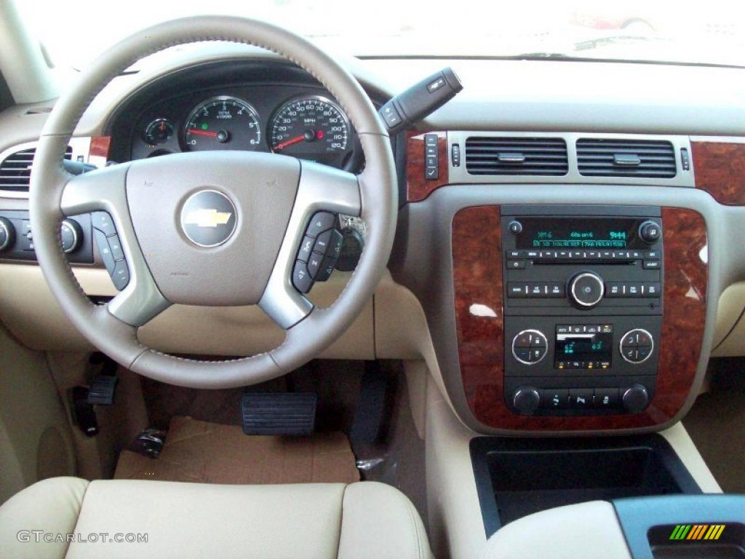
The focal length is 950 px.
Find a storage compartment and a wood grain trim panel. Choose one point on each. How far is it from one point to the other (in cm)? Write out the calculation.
Storage compartment: pixel (571, 472), depth ≈ 127.7 cm
Wood grain trim panel: pixel (490, 322), depth ≈ 118.9 cm
Offset across the image ≈ 23.9 cm
Depth offset = 127.7 - 118.9 = 8.8 cm
Total distance = √(offset across the image² + depth offset²) = √(23.9² + 8.8²) = 25.5 cm
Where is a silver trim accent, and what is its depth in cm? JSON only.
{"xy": [572, 159], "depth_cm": 119.3}
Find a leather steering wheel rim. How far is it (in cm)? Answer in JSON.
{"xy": [100, 183], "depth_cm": 104.9}
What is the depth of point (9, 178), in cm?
127.2
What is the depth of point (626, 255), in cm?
118.0
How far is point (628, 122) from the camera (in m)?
1.206
